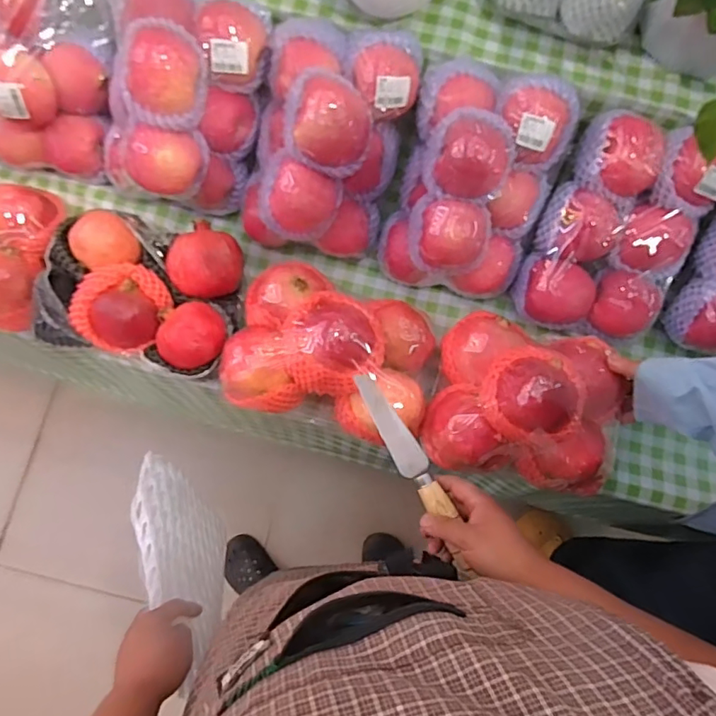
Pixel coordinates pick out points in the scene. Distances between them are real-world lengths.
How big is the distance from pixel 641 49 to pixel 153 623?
0.847m

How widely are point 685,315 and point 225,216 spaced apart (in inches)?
24.92

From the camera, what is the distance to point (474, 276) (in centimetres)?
66.9

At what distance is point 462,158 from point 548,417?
0.958 feet

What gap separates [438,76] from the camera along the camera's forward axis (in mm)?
604

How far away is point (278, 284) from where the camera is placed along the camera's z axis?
65.6cm

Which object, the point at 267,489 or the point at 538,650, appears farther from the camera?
the point at 267,489

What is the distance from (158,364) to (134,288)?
96 millimetres

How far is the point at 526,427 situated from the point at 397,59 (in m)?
0.423

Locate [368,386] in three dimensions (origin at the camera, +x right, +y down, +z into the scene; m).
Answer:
(0.010, 0.030, 0.530)

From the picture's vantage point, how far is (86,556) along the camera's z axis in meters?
1.428

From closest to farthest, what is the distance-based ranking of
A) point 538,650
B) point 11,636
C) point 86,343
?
point 538,650 → point 86,343 → point 11,636

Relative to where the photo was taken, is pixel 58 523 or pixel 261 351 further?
pixel 58 523

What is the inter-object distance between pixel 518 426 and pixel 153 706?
1.454ft

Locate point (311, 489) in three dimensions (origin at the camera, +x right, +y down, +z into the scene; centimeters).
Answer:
(-12.2, 35.2, 138.6)

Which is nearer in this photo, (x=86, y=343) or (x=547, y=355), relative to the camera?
(x=547, y=355)

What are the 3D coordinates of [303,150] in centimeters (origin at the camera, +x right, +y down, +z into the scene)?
(-5.9, -22.1, 59.1)

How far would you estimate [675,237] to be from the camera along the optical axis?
0.667 m

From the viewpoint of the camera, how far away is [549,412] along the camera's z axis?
57.2 centimetres

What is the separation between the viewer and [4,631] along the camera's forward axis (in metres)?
1.302

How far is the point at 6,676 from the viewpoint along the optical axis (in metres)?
1.289

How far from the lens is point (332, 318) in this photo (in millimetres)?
614

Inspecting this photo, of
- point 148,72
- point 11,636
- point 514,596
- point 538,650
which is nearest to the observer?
point 538,650
